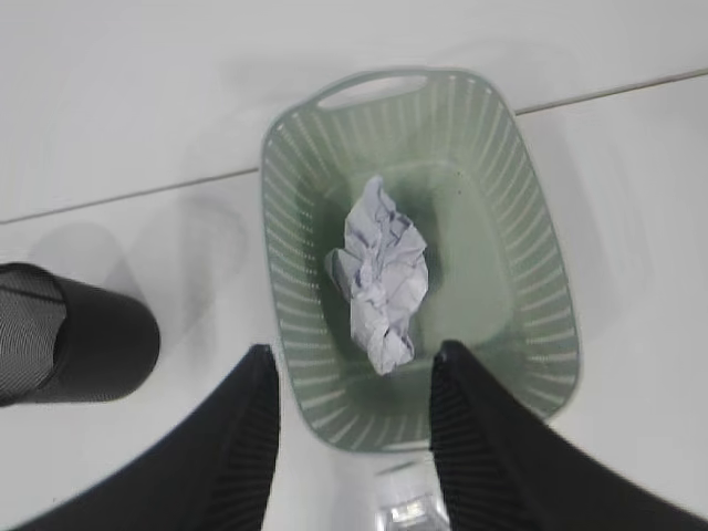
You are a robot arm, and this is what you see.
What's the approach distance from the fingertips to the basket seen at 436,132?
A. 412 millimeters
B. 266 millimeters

B

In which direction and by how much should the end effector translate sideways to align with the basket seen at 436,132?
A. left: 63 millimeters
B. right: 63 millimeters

B

